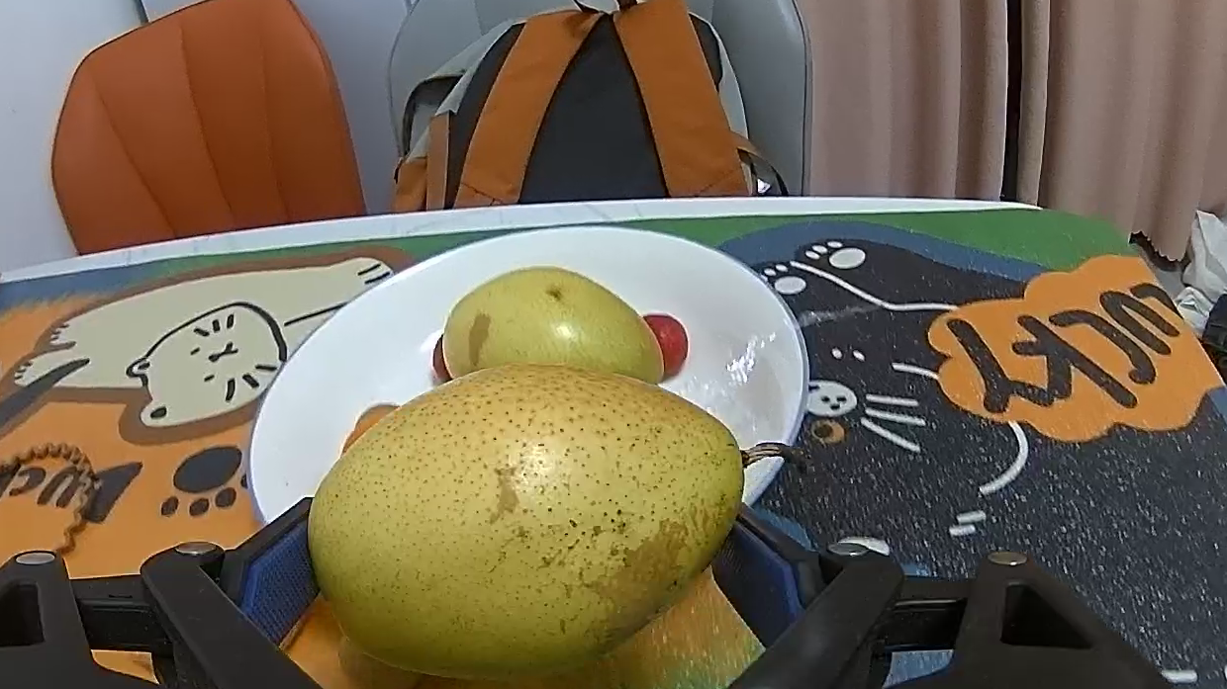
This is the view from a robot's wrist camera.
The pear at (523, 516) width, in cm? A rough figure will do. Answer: around 7 cm
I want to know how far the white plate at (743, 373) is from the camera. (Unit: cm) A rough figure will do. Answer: around 26 cm
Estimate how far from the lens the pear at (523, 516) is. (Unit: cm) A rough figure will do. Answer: around 11 cm
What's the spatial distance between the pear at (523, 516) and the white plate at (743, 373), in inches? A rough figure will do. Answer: around 7 in
